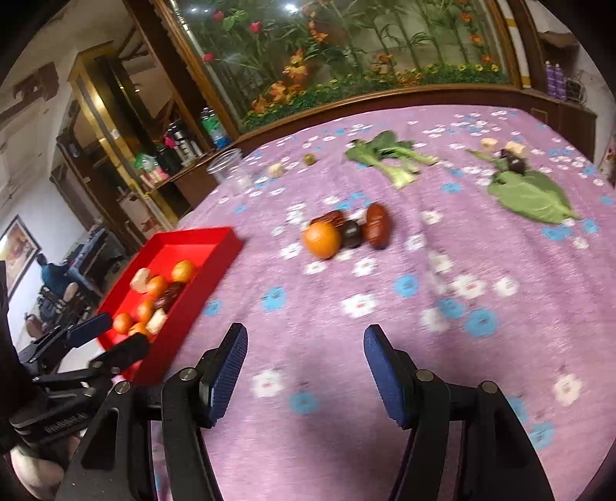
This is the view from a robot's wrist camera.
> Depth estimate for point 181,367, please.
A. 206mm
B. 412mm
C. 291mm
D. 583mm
A
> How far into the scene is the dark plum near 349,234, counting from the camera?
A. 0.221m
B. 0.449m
A
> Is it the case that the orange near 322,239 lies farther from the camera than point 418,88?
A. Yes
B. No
B
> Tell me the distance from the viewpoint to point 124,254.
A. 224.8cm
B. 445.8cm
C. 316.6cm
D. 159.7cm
C
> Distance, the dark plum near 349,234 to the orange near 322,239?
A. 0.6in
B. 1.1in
B
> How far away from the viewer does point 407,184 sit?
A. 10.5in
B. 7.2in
A
